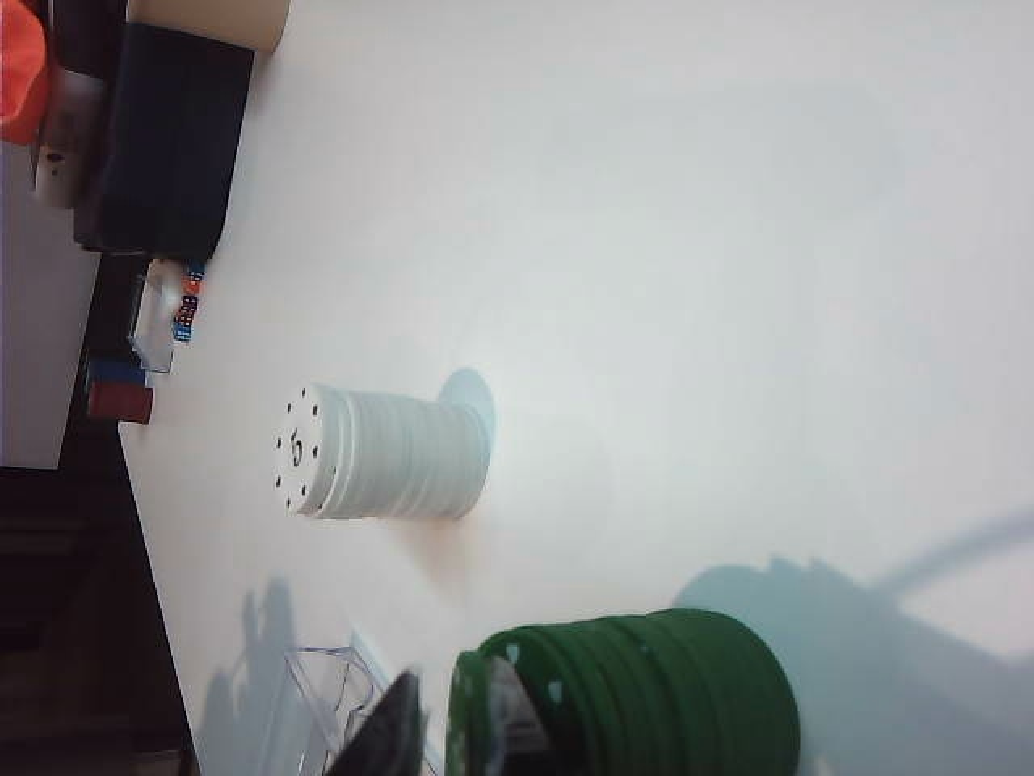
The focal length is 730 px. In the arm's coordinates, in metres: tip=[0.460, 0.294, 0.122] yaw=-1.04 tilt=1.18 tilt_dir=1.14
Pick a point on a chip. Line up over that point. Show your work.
Chip: at (470, 712)
Going straight down, the gripper lands at: (656, 667)
Error right in the picture ≈ -0.028 m
Error up in the picture ≈ -0.008 m
Picture right, in the arm's axes = (cos(yaw), sin(yaw)) = (cos(-1.04), sin(-1.04)) = (0.506, -0.862)
Picture up, in the arm's axes = (-sin(yaw), cos(yaw)) = (0.862, 0.506)
Move = error right × picture right + error up × picture up = -0.028 × (0.506, -0.862) + (-0.008) × (0.862, 0.506) = (-0.021, 0.020) m
Goal = tip + move = (0.460, 0.294) + (-0.021, 0.020) = (0.439, 0.314) m
Distance to move = √((-0.021)² + 0.020²) = 0.029 m
Already lined up (within 0.02 m)? 0.029 ≥ 0.02, so no
